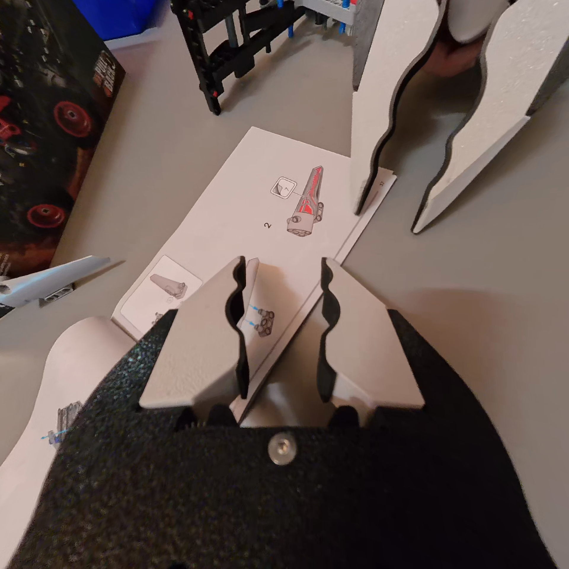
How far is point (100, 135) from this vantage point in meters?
0.251

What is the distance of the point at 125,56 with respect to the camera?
0.932 ft

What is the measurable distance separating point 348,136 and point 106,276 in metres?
0.224

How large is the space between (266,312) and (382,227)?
0.095 m

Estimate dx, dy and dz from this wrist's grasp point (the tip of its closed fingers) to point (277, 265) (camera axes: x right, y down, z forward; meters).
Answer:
(-0.005, 0.002, 0.013)

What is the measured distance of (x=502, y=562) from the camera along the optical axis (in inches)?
1.46

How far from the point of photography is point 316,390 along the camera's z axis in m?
0.139

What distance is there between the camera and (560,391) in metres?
0.115

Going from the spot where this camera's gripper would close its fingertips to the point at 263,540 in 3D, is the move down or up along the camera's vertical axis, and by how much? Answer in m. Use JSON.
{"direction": "down", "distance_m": 0.056}

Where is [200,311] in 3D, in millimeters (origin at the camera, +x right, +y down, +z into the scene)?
(-33, 11, 93)

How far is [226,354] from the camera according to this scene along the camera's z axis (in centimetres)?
7.5

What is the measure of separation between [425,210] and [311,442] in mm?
135

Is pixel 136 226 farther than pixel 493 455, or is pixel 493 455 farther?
pixel 136 226

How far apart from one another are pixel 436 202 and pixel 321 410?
5.19 inches

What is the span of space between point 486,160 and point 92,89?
0.343 metres

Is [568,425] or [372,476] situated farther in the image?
[568,425]

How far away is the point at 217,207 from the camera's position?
0.192 meters

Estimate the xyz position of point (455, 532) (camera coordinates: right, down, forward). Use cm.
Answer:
(2.8, 4.1, 4.0)

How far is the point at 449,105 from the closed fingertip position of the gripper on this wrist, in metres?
0.166

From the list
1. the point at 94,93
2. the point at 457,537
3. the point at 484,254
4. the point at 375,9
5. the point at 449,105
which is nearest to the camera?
the point at 457,537

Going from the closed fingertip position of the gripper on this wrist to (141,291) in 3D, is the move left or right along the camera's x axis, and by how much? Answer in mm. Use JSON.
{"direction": "left", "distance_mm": 110}

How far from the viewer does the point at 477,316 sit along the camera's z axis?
0.132 metres

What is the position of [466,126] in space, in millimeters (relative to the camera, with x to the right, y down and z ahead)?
(84, -73, 111)

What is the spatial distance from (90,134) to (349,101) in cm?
25.3

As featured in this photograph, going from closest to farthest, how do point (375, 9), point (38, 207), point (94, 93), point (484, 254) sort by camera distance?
point (375, 9) < point (484, 254) < point (38, 207) < point (94, 93)

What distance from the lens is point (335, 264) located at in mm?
125

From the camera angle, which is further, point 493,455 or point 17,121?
point 17,121
